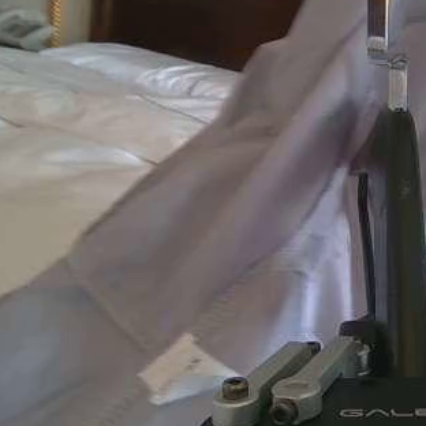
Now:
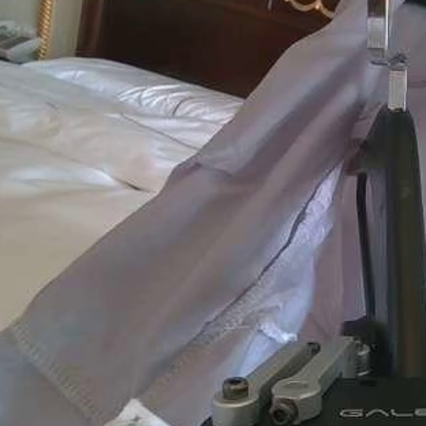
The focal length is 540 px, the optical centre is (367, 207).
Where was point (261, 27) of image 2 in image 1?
[270, 4]
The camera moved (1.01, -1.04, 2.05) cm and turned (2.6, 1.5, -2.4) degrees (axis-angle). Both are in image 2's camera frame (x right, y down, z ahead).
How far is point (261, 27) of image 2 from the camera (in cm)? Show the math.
In image 1: (270, 4)
Lens distortion: small
Corrected for the turn = (270, 4) rotated by (-2.6, -1.5, 2.4) degrees = (265, 27)
Disparity in x = 265 - 261 = 4 px, too small to triangulate
Depth by eye ≈ 187.2 cm
